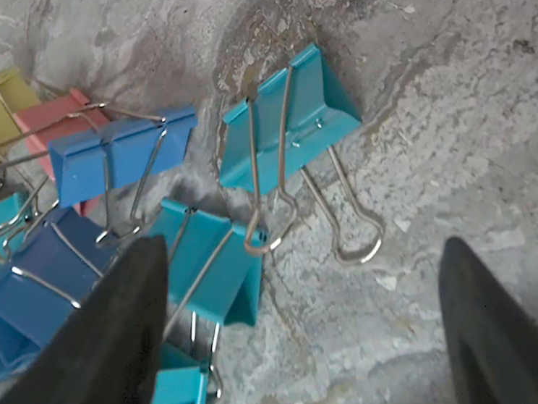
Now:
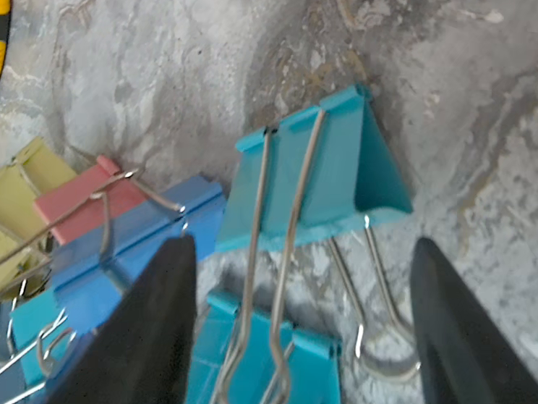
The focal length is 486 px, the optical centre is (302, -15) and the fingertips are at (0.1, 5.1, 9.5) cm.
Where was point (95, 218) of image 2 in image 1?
[76, 128]
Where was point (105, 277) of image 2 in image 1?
[103, 155]
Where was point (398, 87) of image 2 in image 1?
[339, 50]
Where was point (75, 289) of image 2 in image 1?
[79, 162]
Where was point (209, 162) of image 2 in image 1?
[177, 98]
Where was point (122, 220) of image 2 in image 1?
[113, 123]
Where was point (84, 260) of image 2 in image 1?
[86, 141]
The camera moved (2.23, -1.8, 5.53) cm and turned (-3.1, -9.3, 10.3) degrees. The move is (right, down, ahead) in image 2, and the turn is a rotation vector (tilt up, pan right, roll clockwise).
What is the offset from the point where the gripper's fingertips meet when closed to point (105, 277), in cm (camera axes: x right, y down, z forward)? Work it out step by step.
Match in image 1: (103, 155)
Lens distortion: small
Corrected for the turn = (103, 155) rotated by (3.1, 9.3, -10.3) degrees = (221, 143)
Parallax in y = 143 - 277 = -134 px
Pixels from centre = 143 - (-15) = 158 px
Depth = (focal length * move down - pixels from centre * move ahead) / parallax = (486 * (-1.8) - 158 * 5.53) / (-134) = (-874.8 - 873.74) / (-134) = -1748.54 / (-134) = 13.0 cm
Right of the camera ~ -5.3 cm
Down from the camera ~ 7.3 cm
Offset = (right, down, depth) - fingertips = (-5.3, 7.3, 13.0) - (0.1, 5.1, 9.5) = (-5.4, 2.2, 3.5) cm
Would the fingertips close on that exact spot? no
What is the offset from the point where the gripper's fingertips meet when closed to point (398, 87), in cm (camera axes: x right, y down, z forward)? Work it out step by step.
Match in image 1: (339, 50)
Lens distortion: small
Corrected for the turn = (339, 50) rotated by (3.1, 9.3, -10.3) degrees = (428, 10)
Parallax in y = 10 - 87 = -77 px
Pixels from centre = 10 - (-15) = 25 px
Depth = (focal length * move down - pixels from centre * move ahead) / parallax = (486 * (-1.8) - 25 * 5.53) / (-77) = (-874.8 - 138.25) / (-77) = -1013.05 / (-77) = 13.2 cm
Right of the camera ~ 2.6 cm
Down from the camera ~ 2.6 cm
Offset = (right, down, depth) - fingertips = (2.6, 2.6, 13.2) - (0.1, 5.1, 9.5) = (2.5, -2.5, 3.7) cm
Would the fingertips close on that exact spot? no
